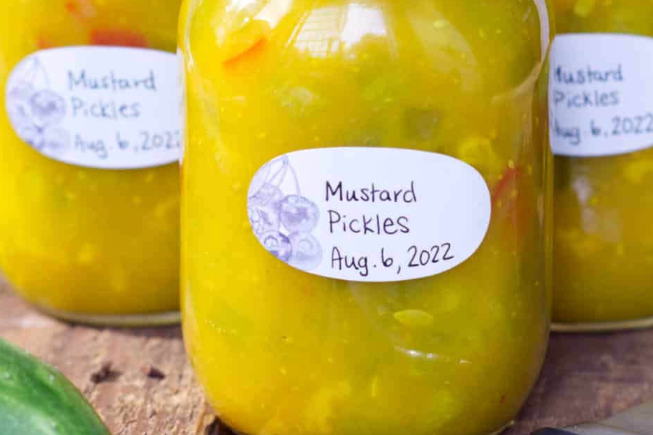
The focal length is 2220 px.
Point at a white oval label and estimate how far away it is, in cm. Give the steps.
Position in the image: (367, 211)
Edge pixels: (247, 208), (488, 216)
Size in pixels = √((488 − 247)² + (216 − 208)²) = 241 px
True size ≈ 5.2 cm
Depth = focal length × true size ÷ size in pixels = 2220 × 5.2 ÷ 241 = 47.9 cm
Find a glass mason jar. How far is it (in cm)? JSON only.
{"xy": [367, 133], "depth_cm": 46.9}
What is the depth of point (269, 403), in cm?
49.5
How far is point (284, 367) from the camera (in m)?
0.488
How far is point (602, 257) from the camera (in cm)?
55.0
